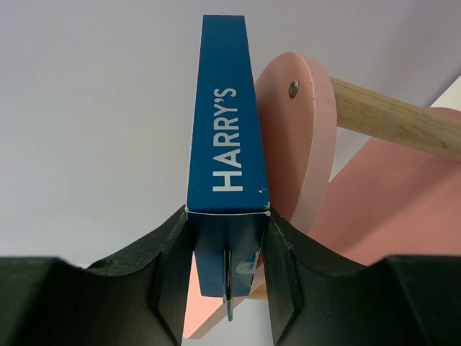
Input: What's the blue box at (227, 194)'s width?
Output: About 0.034m.
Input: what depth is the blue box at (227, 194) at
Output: About 0.119m.
